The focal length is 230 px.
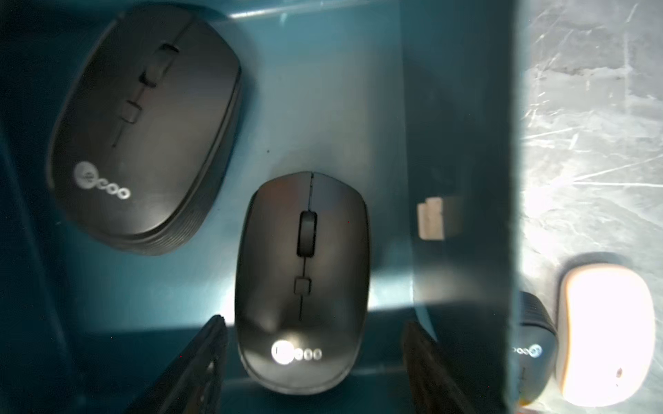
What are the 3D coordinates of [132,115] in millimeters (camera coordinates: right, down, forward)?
(-70, -30, 85)

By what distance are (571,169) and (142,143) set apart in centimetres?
27.1

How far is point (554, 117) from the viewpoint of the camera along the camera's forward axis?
0.172m

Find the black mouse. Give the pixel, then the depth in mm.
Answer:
(303, 283), 90 mm

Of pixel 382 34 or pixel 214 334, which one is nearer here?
pixel 214 334

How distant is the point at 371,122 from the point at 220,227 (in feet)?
0.290

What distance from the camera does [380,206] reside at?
115 millimetres

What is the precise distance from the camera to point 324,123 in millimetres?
110

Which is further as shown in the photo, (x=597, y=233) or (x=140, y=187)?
(x=597, y=233)

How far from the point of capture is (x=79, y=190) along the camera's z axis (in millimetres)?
85

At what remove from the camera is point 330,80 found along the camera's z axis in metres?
0.107

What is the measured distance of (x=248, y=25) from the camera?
4.08 inches

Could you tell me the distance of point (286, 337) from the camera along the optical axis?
8.9cm

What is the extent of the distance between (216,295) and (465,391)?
11.2cm

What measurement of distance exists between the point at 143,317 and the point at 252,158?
9.9 cm

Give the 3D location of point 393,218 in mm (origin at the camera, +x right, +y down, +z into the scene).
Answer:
(35, 8, 116)

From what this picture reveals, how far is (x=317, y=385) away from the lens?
0.091 meters

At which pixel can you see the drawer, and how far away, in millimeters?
[323, 108], 109 millimeters

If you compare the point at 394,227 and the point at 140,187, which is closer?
the point at 140,187
